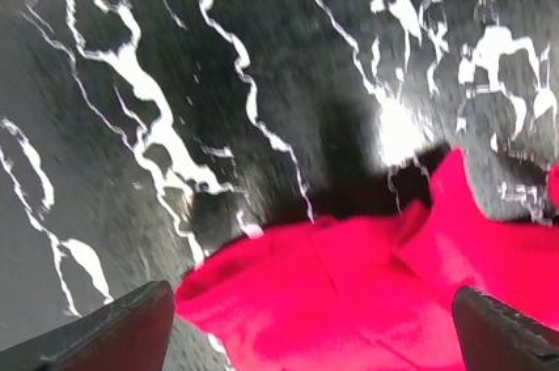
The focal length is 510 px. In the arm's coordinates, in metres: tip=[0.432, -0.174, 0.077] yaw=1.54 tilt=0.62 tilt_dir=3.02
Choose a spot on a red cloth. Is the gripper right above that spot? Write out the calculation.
Red cloth: at (327, 312)
Spot straight below the gripper: (308, 268)
Offset right in the image ≈ 0.006 m
Offset up in the image ≈ -0.016 m
Image right, in the arm's axes = (cos(yaw), sin(yaw)) = (cos(1.54), sin(1.54)) = (0.031, 1.000)
Image up, in the arm's axes = (-sin(yaw), cos(yaw)) = (-1.000, 0.031)
Move = offset right × image right + offset up × image up = 0.006 × (0.031, 1.000) + (-0.016) × (-1.000, 0.031) = (0.016, 0.006) m
Target = tip + move = (0.432, -0.174) + (0.016, 0.006) = (0.448, -0.168) m
Distance to move = √(0.016² + 0.006²) = 0.017 m
Lined up (within 0.02 m)? 0.017 < 0.02, so yes
